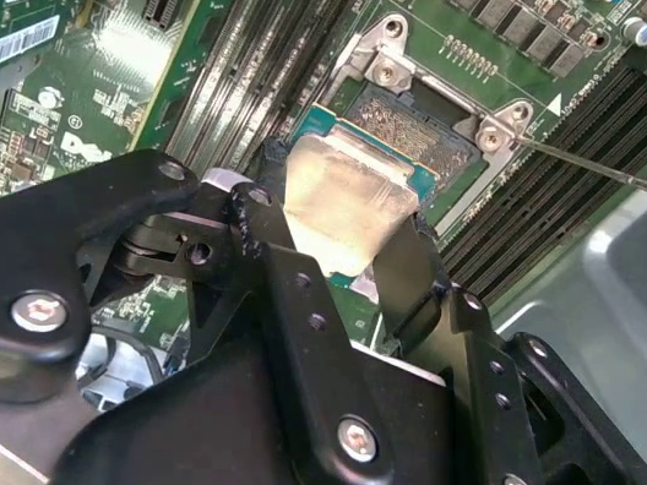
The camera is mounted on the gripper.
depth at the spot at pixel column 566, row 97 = 17.2 centimetres
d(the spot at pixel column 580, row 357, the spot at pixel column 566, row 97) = 9.7 centimetres
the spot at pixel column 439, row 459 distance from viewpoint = 7.6 centimetres
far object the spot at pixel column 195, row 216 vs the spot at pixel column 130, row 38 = the spot at pixel column 130, row 38
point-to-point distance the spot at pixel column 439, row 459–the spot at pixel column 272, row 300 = 3.6 centimetres
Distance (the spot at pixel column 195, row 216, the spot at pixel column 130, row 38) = 9.2 centimetres
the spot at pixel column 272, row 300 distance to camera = 8.0 centimetres
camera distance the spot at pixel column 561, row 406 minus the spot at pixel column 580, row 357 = -8.7 centimetres
